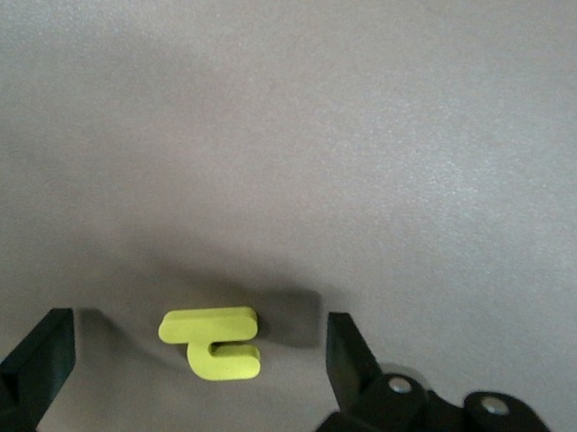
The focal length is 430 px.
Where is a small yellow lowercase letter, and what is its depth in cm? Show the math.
Pixel: (212, 341)
Edges: (207, 308), (211, 380)
Span in the image = sqrt((211 - 207)^2 + (380 - 308)^2) = 72 px
Real span: about 2.5 cm
Depth = focal length * real span / span in the image = 430 * 2.5 / 72 = 14.9 cm
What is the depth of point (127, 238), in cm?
14.9
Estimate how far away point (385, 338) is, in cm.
15.3
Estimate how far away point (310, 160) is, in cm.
14.5
